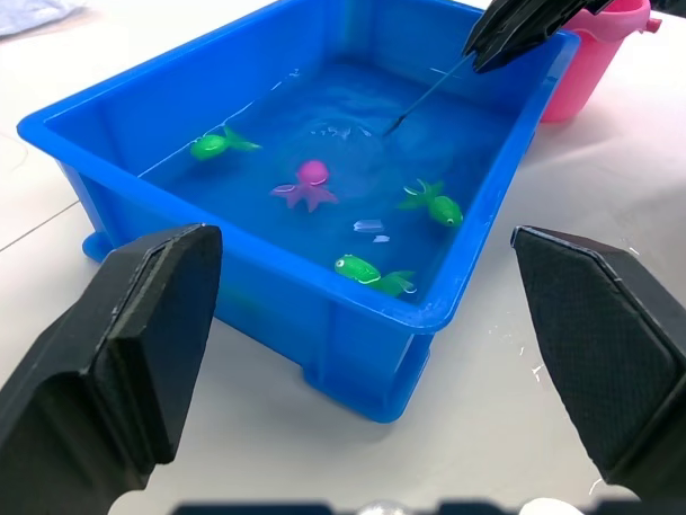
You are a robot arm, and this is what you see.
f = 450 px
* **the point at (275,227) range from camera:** 24.3 cm
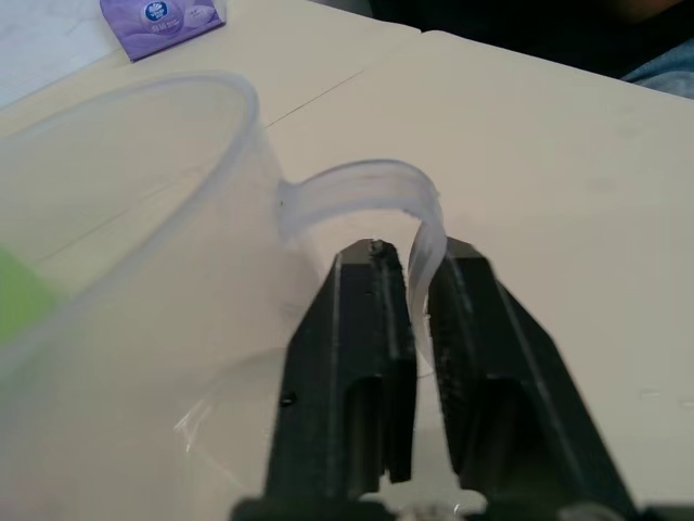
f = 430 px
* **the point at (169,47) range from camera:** 54.8 cm
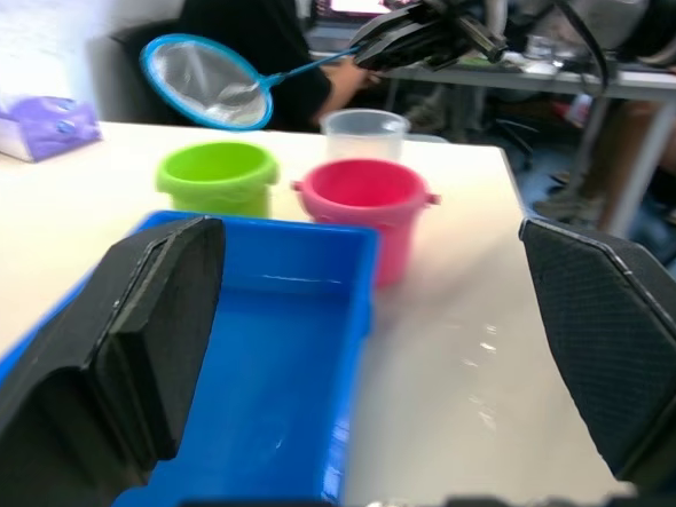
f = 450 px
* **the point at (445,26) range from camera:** 33.2 cm
